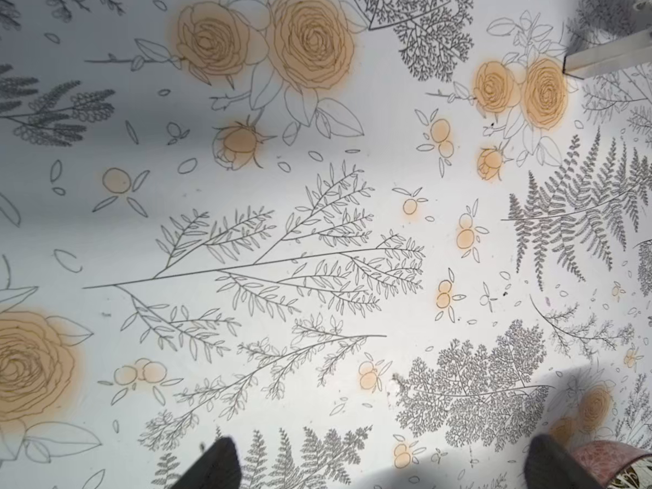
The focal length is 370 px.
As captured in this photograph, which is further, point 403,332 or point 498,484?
point 498,484

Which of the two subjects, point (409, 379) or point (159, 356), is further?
point (409, 379)

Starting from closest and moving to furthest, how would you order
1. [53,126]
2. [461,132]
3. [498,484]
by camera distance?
[53,126] < [461,132] < [498,484]

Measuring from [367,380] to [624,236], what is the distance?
225mm

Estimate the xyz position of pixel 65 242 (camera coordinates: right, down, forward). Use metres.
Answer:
(-0.098, -0.001, 0.157)

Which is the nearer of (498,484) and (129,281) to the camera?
(129,281)

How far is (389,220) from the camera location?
19.5 cm

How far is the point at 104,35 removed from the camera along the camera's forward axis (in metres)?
0.15

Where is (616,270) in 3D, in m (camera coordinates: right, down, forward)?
(0.226, 0.019, 0.256)

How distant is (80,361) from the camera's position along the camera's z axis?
166 mm

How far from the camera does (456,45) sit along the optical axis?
7.44 inches

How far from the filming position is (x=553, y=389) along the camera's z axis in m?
0.26

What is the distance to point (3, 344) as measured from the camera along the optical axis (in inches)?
6.21

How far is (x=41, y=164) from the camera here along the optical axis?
0.497 ft

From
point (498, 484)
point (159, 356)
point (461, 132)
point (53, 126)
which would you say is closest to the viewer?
point (53, 126)

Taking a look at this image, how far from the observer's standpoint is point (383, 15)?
0.18m

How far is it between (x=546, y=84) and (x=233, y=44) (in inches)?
7.12

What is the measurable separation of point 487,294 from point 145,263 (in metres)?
0.19

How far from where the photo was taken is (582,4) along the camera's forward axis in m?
0.21

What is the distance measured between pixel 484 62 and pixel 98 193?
19.6cm

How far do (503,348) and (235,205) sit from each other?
18.9 centimetres

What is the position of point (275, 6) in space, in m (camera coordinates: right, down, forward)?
(-0.020, -0.096, 0.163)
